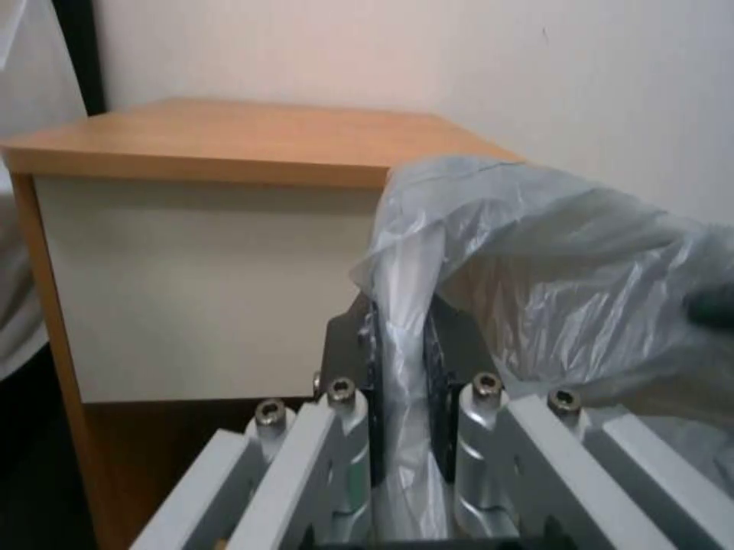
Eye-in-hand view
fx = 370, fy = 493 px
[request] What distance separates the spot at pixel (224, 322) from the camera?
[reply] 30.7 cm
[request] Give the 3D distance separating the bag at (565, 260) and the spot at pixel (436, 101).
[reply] 48.3 cm
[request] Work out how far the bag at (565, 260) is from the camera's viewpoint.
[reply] 15.8 cm
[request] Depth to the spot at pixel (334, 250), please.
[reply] 30.1 cm
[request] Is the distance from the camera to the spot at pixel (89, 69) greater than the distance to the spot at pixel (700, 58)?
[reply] no
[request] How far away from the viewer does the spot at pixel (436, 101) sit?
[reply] 59.3 cm
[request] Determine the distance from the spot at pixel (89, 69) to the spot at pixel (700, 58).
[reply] 96.0 cm
